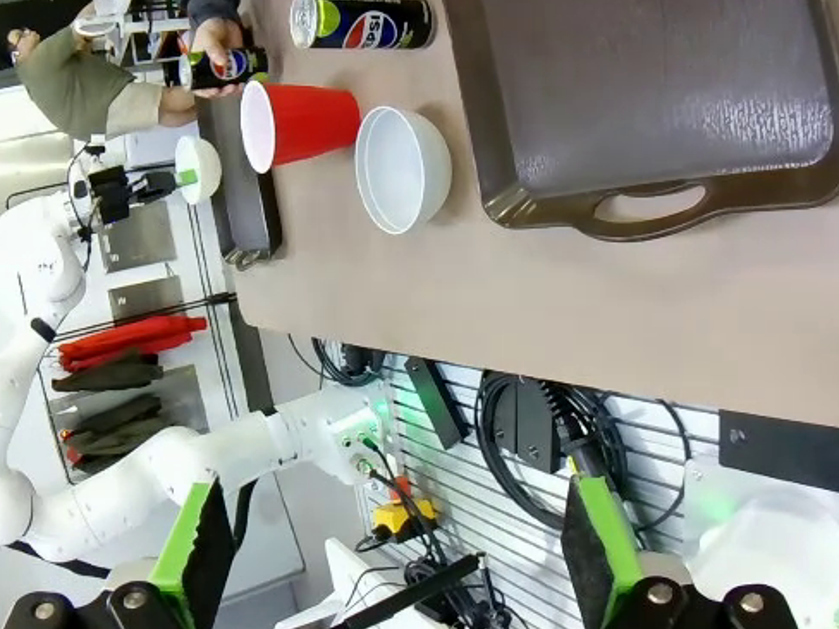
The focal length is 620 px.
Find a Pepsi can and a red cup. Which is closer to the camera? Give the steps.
Pepsi can: pixel (365, 18), depth: about 46.1 cm
Red cup: pixel (303, 124), depth: about 60.6 cm
Depths: 46.1 < 60.6
Closer: Pepsi can
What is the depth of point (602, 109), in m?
0.372
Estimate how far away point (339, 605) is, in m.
1.265
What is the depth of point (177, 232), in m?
4.093
